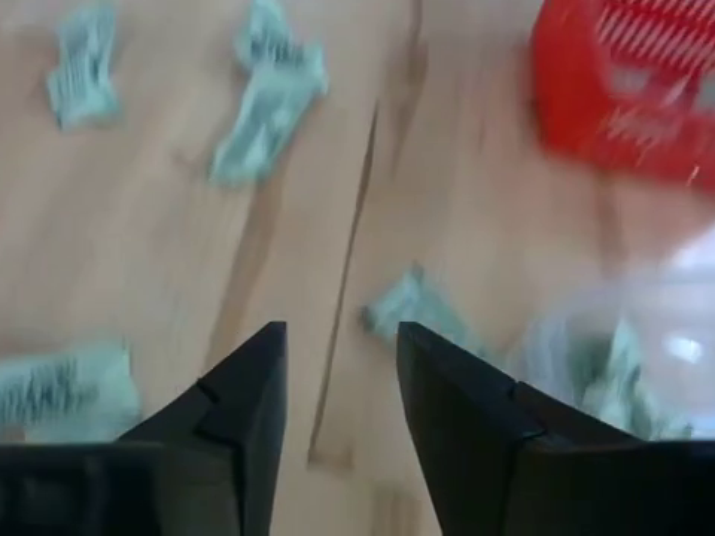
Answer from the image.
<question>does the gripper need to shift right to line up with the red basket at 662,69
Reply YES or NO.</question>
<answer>YES.</answer>
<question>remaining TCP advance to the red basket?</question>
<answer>8 in.</answer>
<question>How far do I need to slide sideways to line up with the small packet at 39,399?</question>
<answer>4 in left.</answer>
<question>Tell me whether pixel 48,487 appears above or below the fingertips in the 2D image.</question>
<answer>Below.</answer>
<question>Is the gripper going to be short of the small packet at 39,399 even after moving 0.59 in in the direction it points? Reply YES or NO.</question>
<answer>YES.</answer>
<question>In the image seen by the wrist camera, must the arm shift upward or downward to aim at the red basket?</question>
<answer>Up.</answer>
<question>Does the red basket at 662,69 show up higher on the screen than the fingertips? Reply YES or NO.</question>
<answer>YES.</answer>
